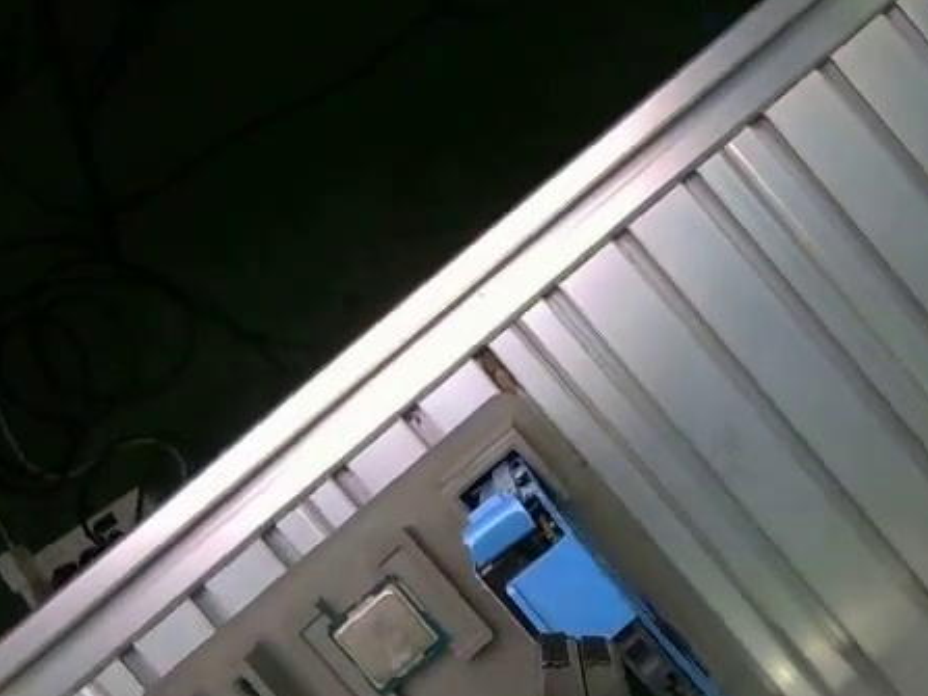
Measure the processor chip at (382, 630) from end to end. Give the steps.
Actual size: about 3.5 cm
Edges: (360, 604), (414, 670)
Size in the image = sqrt((414 - 360)^2 + (670 - 604)^2) = 85 px
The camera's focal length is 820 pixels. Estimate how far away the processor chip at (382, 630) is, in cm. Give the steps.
Depth = focal length * actual size / size in the image = 820 * 3.5 / 85 = 33.8 cm
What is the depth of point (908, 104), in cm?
36.4
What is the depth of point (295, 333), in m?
1.173
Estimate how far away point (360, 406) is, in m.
0.354
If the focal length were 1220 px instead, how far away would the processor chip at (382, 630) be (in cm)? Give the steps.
Depth = focal length * actual size / size in the image = 1220 * 3.5 / 85 = 50.2 cm
